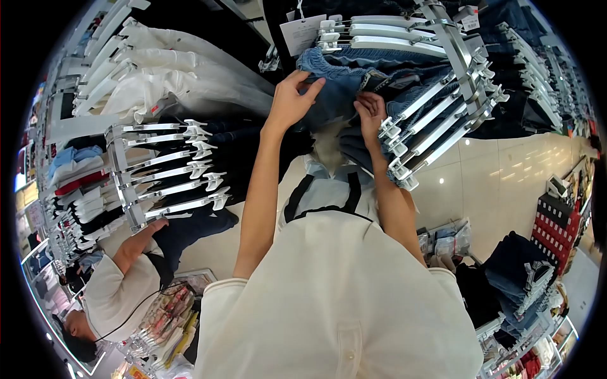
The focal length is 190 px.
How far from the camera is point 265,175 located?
1.134 feet

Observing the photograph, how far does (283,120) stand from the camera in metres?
0.321

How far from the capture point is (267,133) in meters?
0.330

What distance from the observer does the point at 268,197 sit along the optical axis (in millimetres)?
356

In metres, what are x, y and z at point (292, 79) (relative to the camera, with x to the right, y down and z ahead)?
(-0.037, -0.222, 0.297)

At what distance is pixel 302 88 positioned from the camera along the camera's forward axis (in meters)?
0.350

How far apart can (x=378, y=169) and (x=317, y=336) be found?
36.3 centimetres

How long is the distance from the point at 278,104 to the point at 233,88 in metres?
0.193

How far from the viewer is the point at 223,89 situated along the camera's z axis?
33.6cm

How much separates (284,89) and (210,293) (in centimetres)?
37.7

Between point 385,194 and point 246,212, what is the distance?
297 millimetres

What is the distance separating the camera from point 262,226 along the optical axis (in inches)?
13.83

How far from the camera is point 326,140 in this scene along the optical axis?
4.262 feet

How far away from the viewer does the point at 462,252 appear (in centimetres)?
142.8

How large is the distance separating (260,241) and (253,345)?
7.73 inches

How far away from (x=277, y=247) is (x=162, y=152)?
375 mm

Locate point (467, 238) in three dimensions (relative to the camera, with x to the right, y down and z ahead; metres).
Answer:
(1.399, 0.333, 1.319)

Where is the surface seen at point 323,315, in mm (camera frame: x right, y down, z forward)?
(12, 132, 199)
